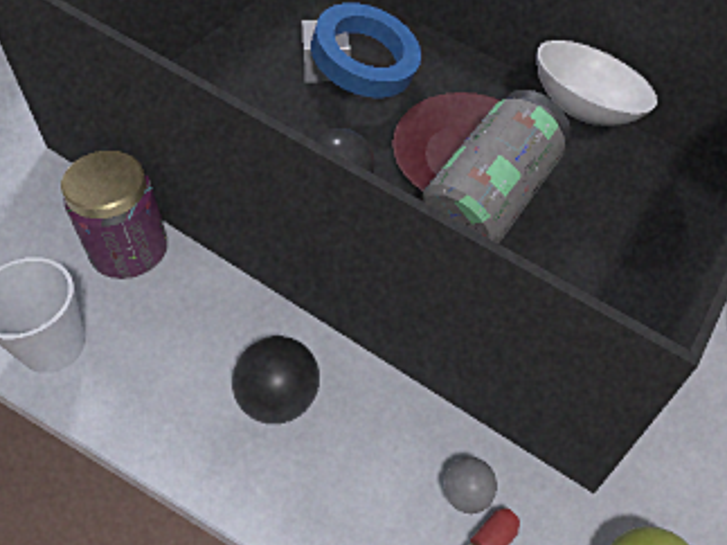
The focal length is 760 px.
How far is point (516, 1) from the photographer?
2.563ft

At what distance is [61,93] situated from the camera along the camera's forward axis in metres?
0.658

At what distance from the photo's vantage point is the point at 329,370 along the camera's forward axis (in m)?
0.644

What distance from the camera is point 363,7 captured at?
796 mm

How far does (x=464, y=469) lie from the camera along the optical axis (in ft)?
1.840

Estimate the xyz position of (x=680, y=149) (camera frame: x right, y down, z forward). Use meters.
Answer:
(0.347, -0.133, 0.786)

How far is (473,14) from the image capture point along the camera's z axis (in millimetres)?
831

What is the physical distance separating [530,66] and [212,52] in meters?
0.359

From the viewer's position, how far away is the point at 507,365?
530mm

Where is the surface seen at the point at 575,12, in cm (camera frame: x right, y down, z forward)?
(22.0, -26.9, 74.6)

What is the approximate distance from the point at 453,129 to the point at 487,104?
48mm

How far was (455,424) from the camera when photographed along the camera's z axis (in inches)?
24.39

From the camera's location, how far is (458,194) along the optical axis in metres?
0.628

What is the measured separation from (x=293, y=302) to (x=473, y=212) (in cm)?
17.7

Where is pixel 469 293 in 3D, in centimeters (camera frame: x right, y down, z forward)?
(7.0, 1.4, 49.3)
